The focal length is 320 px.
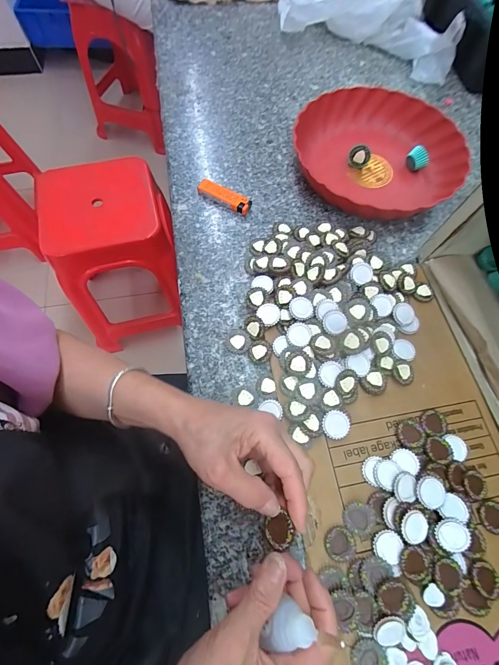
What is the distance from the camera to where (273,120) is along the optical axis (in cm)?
52.6

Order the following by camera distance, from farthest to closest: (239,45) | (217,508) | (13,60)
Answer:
(13,60) → (239,45) → (217,508)

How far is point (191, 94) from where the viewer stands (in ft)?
1.781

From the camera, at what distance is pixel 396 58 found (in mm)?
595

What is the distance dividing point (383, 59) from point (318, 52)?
0.122 m

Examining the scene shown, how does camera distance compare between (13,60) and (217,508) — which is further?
(13,60)

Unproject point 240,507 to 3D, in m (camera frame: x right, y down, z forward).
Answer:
(-0.009, 0.172, 0.310)

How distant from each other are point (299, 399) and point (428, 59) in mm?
664

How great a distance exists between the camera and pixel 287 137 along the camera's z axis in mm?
510

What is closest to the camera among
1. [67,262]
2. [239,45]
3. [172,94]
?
[172,94]

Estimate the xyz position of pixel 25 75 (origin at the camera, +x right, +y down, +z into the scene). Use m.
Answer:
(-1.179, -1.349, 1.661)

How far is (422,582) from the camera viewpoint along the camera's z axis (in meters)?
0.281

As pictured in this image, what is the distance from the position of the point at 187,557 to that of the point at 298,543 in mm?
151

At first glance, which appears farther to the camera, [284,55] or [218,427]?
[284,55]

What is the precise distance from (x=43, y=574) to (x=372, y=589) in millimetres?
259

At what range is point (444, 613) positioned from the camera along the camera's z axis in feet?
0.901

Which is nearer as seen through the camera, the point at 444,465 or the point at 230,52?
the point at 444,465

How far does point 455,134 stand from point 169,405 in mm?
542

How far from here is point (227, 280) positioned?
1.338 feet

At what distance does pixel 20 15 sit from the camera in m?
1.517

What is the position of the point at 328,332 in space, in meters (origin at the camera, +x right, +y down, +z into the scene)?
(0.088, 0.000, 0.351)

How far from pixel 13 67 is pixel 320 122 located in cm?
203.9

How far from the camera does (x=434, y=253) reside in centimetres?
39.3
